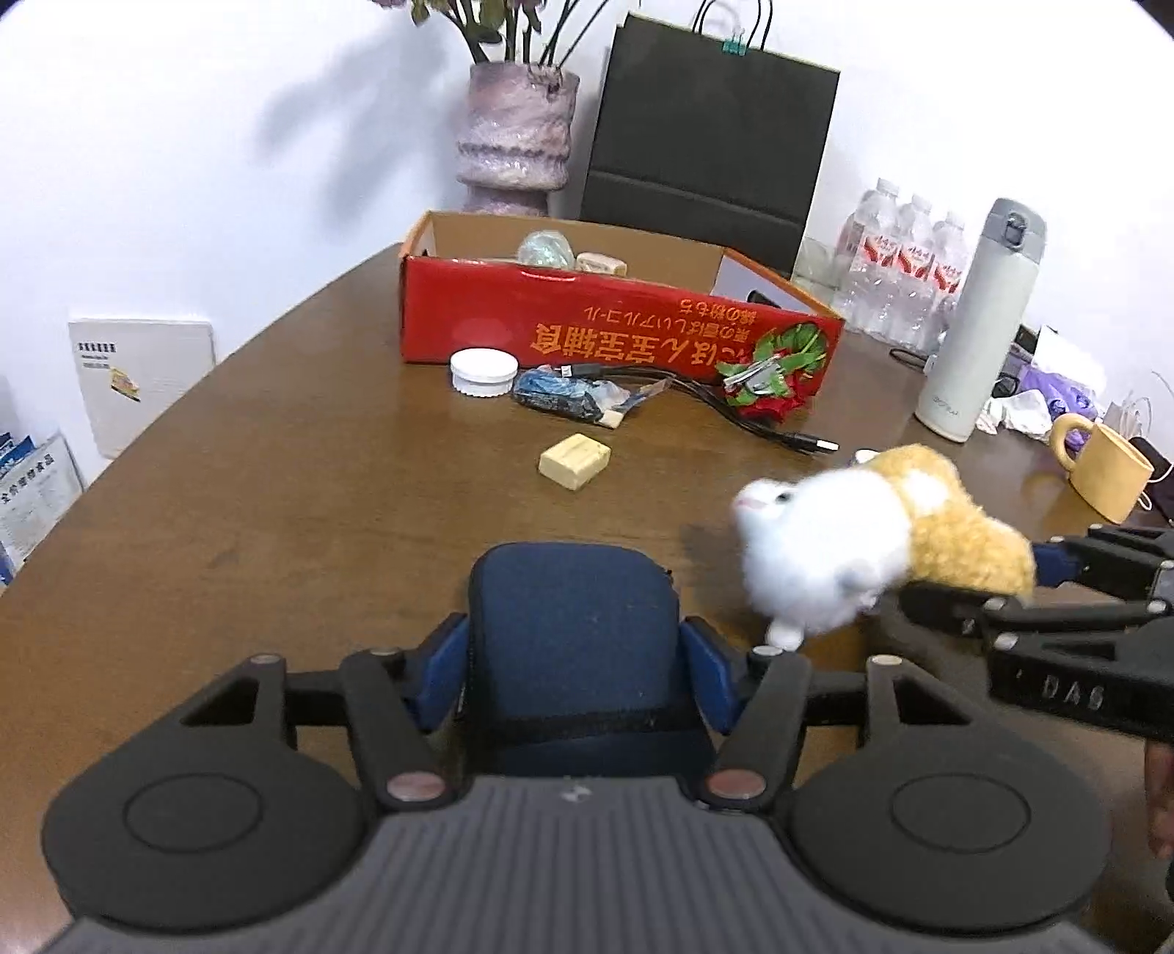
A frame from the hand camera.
Which direction, right or left, would a robot push the white cap at <483, 372> to get it to the red cardboard box at <690, 306>?

right

In this wrist-camera image, is the red cardboard box at <690, 306> farther from the camera than the plush alpaca or closer to it?

farther

how far and which way, in camera directions (left/right, up/down, forward/back), is the white cap at <483, 372> from the plush alpaca at <829, 541>? Use cm.

14.0 cm left; 8.6 cm up; 13.7 cm forward

Which vertical direction in the frame gets the red cardboard box at <690, 306> over to the plush alpaca?

down

